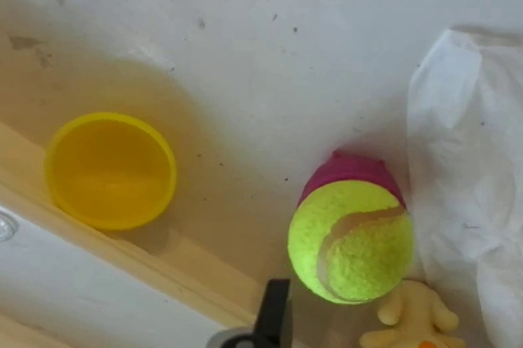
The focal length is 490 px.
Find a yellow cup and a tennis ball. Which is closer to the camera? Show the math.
Yellow cup: pixel (110, 171), depth ≈ 26.6 cm
Tennis ball: pixel (351, 245), depth ≈ 22.0 cm
Depths: 22.0 < 26.6
Answer: tennis ball
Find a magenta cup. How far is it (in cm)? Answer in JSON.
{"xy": [349, 168], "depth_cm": 25.3}
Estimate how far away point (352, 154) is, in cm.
27.1
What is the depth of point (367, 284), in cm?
22.6
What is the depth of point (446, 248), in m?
0.31
